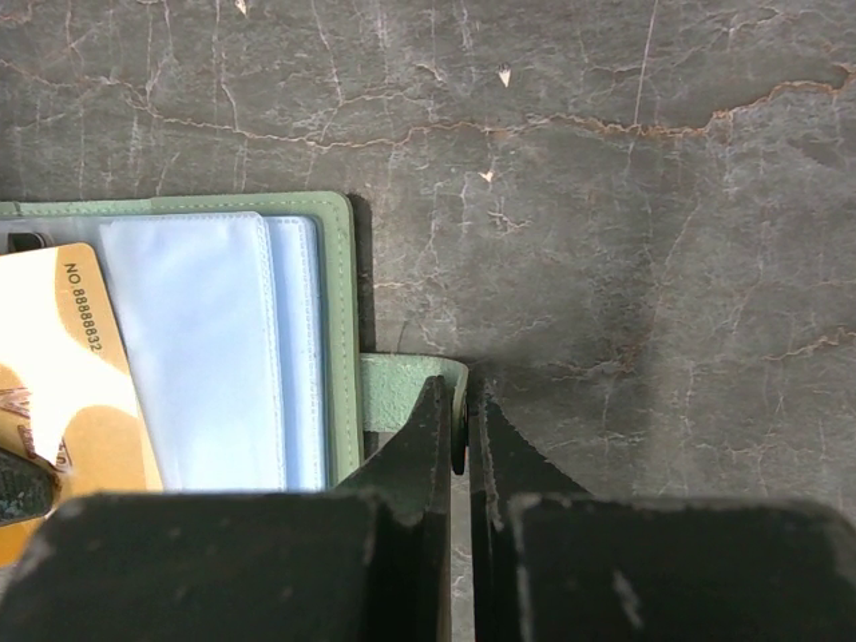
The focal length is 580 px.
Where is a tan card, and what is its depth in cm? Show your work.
Position in the image: (16, 368)
Edge pixels: (4, 256), (35, 458)
Span in pixels = √((35 − 4)² + (458 − 256)²) = 204 px
Real span ≈ 5.7 cm
Distance = focal length × real span ÷ span in pixels = 580 × 5.7 ÷ 204 = 16.2 cm
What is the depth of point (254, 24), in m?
0.150
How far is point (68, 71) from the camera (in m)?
0.161
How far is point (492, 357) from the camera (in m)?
0.152
